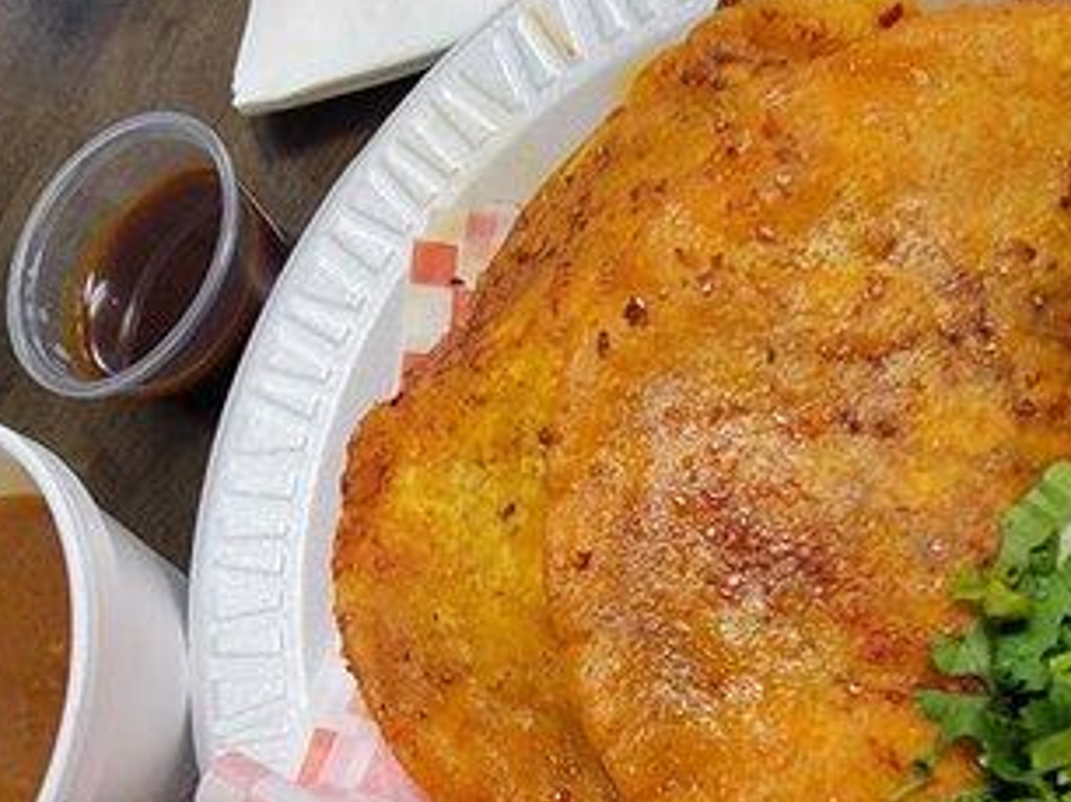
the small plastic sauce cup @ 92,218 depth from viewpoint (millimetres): 481
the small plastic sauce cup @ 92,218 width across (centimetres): 5
